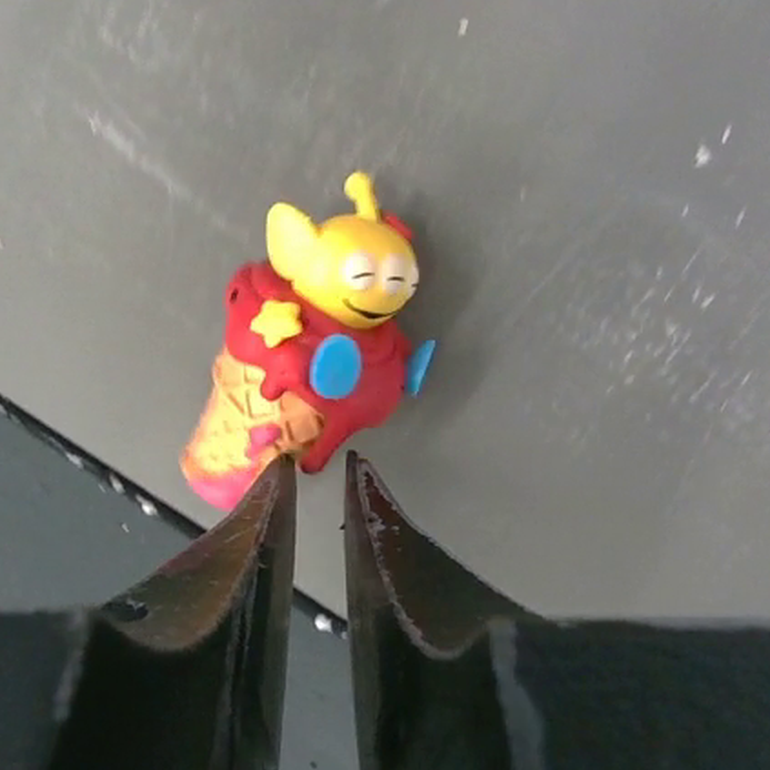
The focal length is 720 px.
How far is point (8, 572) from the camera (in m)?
0.195
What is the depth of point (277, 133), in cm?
15.7
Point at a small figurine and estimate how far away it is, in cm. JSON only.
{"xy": [315, 364], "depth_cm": 13.0}
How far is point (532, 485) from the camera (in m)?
0.165
